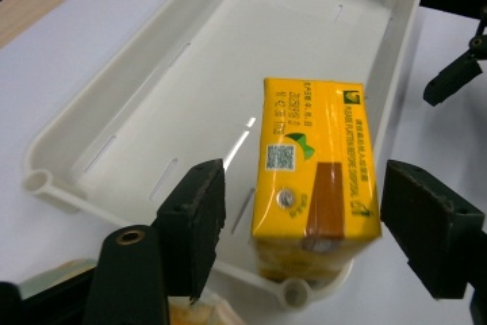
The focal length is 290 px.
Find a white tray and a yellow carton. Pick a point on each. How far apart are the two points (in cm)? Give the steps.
White tray: at (164, 114), depth ≈ 24.1 cm
Yellow carton: at (315, 214), depth ≈ 9.1 cm
Gap in the image plane ≈ 11.9 cm
Depth gap = 24.1 - 9.1 = 15.0 cm
Distance = √(gap in the image plane² + depth gap²) = √(11.9² + 15.0²) = 19.1 cm
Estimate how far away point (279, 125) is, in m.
0.105
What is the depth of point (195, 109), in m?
0.244
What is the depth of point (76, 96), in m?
0.203
